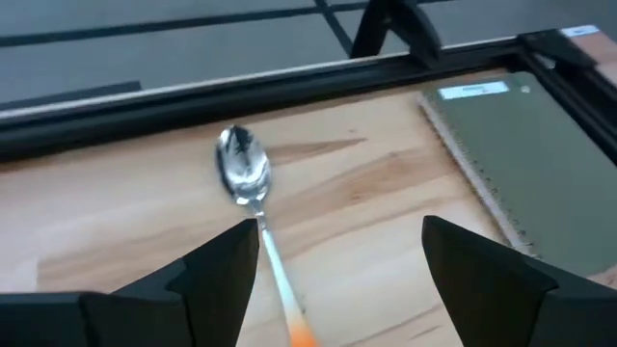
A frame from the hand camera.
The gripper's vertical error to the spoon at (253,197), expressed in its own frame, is 0.026 metres down.
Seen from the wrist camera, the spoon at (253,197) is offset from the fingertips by 0.048 metres left.
